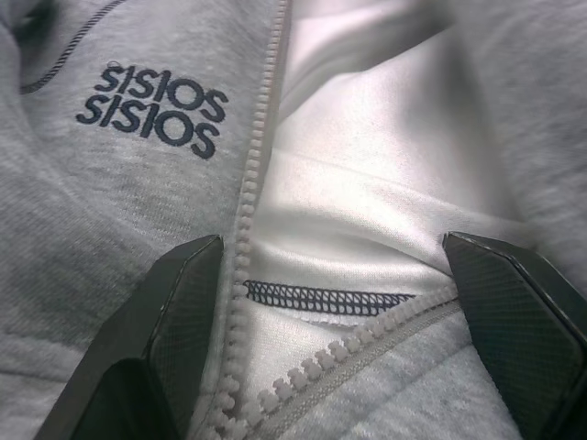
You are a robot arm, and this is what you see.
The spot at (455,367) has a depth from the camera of 8.5 cm.
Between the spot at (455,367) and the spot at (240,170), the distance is 8.3 cm.
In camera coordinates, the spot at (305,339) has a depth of 9.6 cm.
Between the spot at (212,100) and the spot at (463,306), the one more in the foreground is the spot at (463,306).
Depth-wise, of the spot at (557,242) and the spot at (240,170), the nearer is the spot at (557,242).
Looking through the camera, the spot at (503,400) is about 8.0 cm away.
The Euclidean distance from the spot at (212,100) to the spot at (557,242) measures 10.8 cm.
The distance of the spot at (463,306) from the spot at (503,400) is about 2.6 cm.
